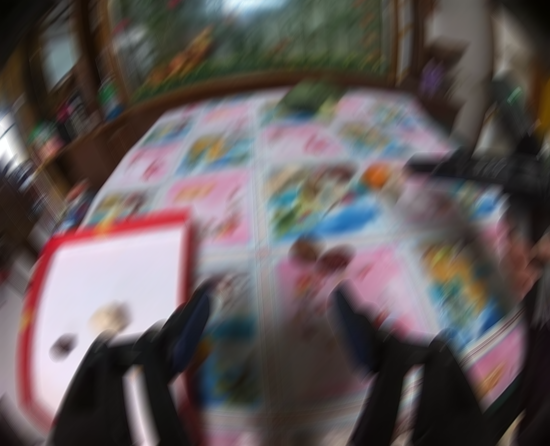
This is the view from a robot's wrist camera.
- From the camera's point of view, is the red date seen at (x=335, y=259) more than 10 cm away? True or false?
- true
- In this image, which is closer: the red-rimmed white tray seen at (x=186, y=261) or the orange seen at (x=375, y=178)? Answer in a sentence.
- The red-rimmed white tray is nearer.
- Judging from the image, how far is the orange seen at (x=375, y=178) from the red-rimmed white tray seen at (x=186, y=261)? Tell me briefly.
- Approximately 22.6 cm.
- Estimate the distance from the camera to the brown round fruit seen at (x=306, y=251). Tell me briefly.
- 17.9 cm, roughly.
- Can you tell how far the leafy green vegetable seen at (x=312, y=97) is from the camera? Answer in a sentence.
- That's 37.5 cm.
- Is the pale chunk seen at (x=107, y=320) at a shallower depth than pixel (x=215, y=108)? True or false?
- true
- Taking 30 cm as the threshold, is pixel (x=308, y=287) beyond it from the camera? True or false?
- false
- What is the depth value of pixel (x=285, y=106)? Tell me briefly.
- 40.8 cm.
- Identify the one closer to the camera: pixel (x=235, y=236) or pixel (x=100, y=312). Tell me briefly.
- Going with pixel (x=100, y=312).
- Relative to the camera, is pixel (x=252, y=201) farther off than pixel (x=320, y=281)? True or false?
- true
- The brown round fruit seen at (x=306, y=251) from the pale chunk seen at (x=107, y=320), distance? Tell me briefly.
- Roughly 18.6 cm in a straight line.
